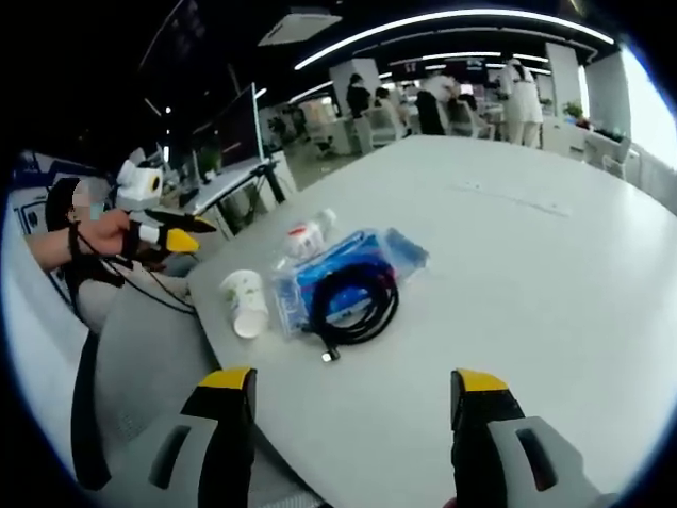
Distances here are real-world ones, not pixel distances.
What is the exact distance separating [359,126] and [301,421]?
3422 mm

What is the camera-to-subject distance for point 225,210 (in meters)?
1.612

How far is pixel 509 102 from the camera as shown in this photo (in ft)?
4.794

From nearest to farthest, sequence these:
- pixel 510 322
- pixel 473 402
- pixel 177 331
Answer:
pixel 473 402
pixel 510 322
pixel 177 331

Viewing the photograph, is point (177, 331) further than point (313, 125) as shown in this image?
No

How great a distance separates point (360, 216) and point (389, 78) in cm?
377.5

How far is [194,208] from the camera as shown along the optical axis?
0.491 m

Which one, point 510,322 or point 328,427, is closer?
point 328,427

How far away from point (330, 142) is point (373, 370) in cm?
438.1

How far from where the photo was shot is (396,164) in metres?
0.686

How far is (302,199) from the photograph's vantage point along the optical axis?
0.649 meters

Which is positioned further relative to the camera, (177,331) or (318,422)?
(177,331)

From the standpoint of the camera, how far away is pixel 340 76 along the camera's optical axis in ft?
11.340

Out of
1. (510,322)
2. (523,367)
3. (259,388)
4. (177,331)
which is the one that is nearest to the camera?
(523,367)

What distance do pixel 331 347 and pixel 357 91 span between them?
340.6 centimetres

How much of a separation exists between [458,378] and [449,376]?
0.119m

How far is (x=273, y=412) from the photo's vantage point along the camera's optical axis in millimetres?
193

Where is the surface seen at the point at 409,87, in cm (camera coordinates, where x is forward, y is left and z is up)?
(267.6, -105.8, 260.4)

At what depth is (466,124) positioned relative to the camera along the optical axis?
197.8 cm

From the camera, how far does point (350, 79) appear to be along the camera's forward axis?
8.426 feet

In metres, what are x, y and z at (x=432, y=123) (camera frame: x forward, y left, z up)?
(2.238, -1.122, 1.614)

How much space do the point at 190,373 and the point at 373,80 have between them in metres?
4.278

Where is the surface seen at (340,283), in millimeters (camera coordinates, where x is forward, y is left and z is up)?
(294, -2, -39)
